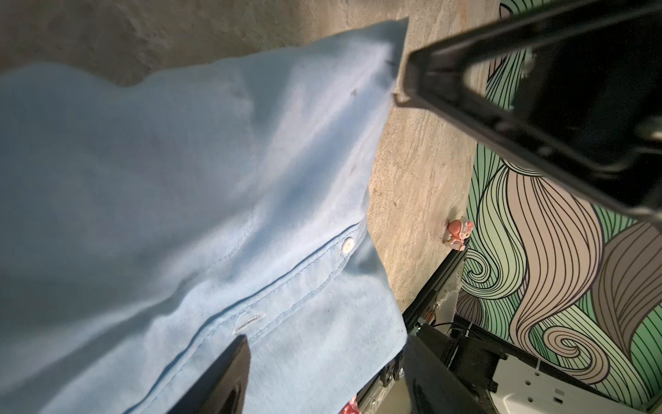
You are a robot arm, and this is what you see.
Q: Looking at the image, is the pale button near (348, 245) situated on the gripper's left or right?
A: right
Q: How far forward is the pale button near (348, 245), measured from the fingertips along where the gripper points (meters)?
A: 0.078 meters
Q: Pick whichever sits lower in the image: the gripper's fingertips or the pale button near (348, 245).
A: the gripper's fingertips
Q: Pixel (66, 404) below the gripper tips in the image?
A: yes
